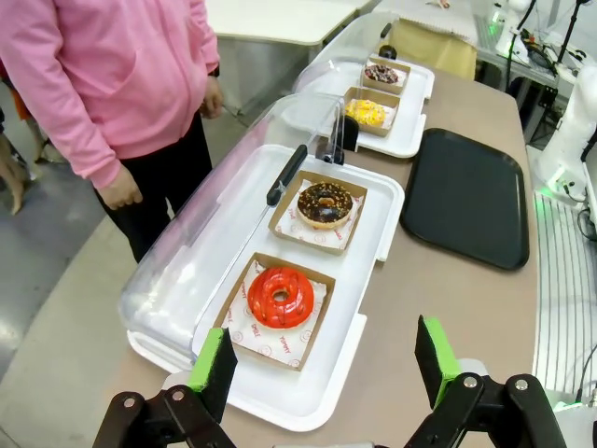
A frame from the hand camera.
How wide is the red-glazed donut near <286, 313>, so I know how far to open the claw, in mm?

Somewhere near 91 mm.

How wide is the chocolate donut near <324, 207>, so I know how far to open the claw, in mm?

Somewhere near 91 mm.

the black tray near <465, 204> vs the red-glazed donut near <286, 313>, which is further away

The black tray, by depth.

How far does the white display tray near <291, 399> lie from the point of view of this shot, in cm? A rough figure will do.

The camera is 41 cm from the white display tray near <291, 399>.

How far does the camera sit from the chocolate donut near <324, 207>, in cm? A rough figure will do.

Looks like 56 cm.

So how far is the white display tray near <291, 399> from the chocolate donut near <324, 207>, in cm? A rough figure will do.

Just about 31 cm.

